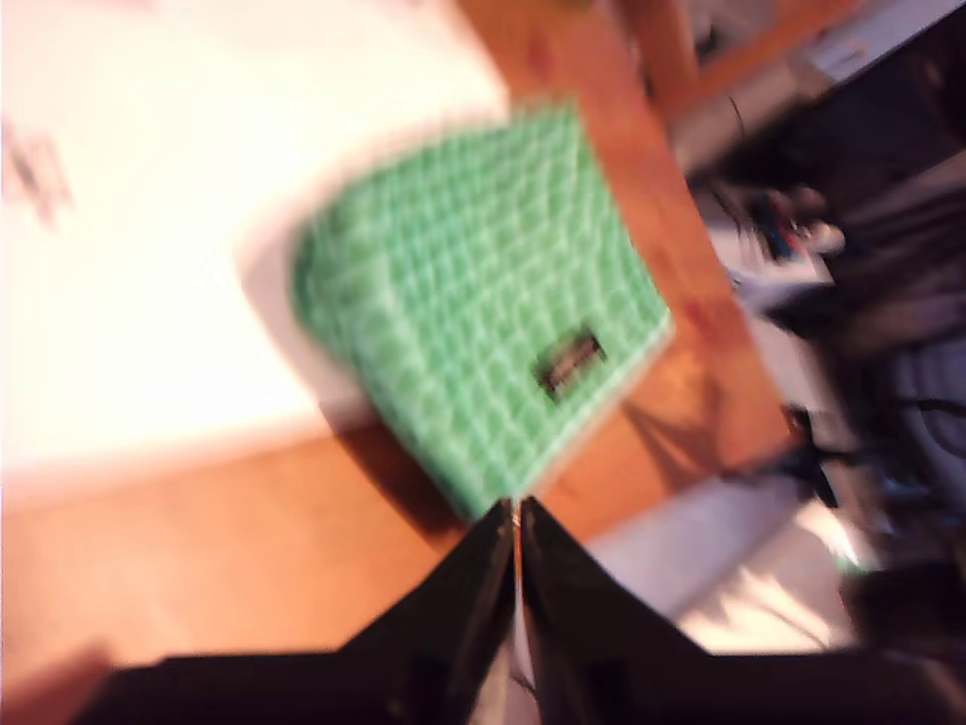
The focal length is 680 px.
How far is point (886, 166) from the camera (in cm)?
285.6
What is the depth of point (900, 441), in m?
2.016
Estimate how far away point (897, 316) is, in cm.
297.8
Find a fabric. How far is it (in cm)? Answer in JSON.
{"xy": [450, 272], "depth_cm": 28.1}
